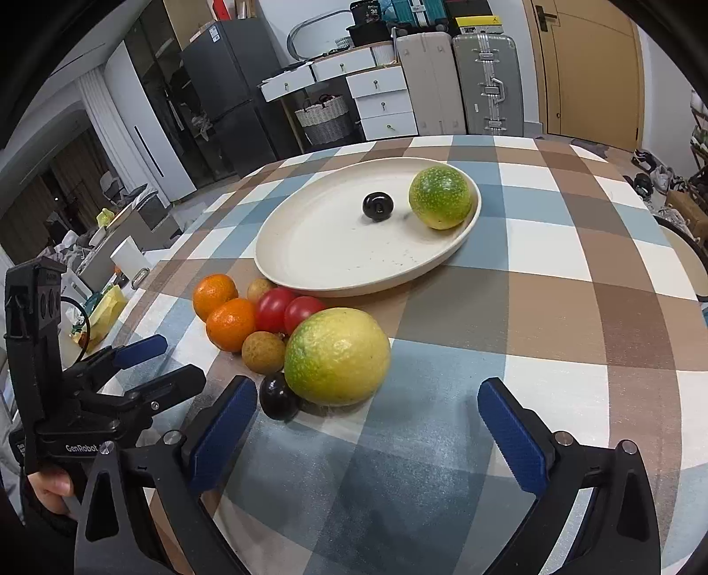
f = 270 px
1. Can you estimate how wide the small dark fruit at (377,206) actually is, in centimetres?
3 cm
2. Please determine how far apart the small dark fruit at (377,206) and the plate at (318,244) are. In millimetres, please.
69 mm
